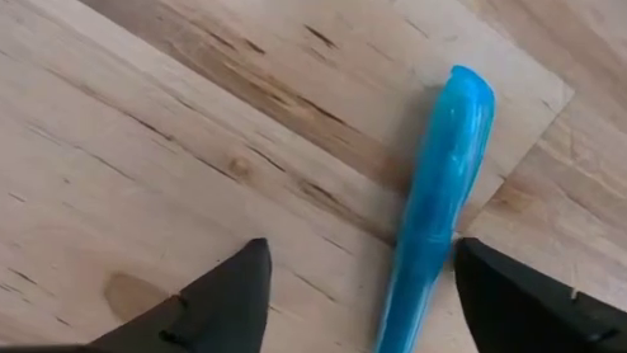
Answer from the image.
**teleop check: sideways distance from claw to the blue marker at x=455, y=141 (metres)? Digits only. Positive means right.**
0.012

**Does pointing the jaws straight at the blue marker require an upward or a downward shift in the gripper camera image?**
up

